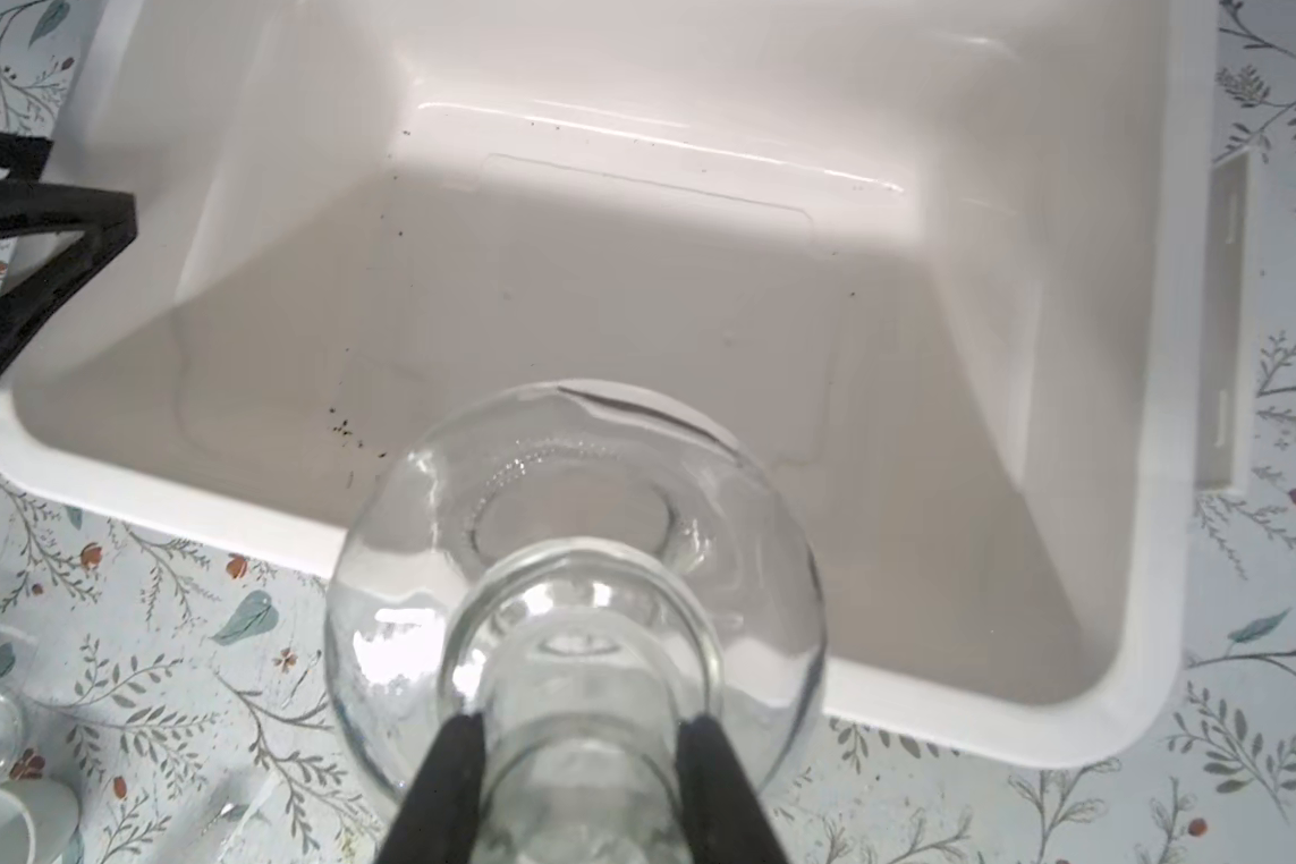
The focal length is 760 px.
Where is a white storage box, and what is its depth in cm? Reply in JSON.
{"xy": [711, 104], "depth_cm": 35.7}
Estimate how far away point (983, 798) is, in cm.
32.2
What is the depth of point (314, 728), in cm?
35.5
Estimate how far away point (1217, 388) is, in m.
0.210
